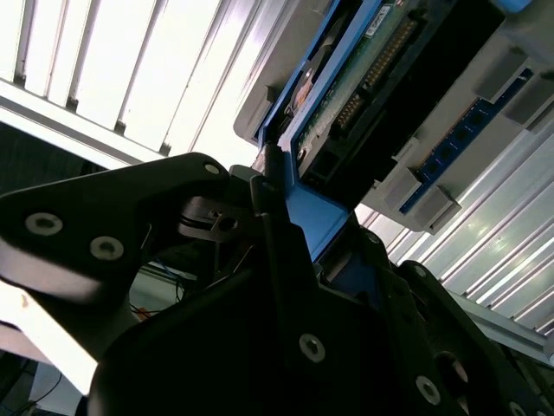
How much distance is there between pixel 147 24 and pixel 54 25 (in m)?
0.067

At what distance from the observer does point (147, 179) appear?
9.1 centimetres

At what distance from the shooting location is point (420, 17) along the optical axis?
100mm

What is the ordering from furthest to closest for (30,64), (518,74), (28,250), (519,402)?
(30,64) > (518,74) > (519,402) > (28,250)

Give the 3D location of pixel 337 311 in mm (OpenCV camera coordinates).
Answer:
(15, 26, 83)

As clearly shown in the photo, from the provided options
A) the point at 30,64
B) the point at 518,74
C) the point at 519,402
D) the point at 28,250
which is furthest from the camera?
the point at 30,64

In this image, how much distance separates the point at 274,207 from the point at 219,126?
0.196m

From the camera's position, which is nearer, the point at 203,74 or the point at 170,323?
the point at 170,323

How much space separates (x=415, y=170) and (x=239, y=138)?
0.153 m

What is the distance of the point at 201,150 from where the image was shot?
0.295 meters

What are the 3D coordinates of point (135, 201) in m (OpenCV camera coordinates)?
(-0.034, -0.001, 0.082)

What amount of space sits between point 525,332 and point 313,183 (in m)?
0.444

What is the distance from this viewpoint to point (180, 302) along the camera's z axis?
0.069 meters

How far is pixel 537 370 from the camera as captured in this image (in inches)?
57.67

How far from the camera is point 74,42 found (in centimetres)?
25.0

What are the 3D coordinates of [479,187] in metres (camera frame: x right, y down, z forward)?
(0.187, -0.017, 0.313)

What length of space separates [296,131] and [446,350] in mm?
104

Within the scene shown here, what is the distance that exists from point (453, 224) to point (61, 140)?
1.200 feet

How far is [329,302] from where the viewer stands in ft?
0.279

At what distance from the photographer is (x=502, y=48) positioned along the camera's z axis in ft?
0.803

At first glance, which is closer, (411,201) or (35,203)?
(35,203)

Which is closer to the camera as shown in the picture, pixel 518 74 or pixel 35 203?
pixel 35 203

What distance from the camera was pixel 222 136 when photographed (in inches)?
11.33
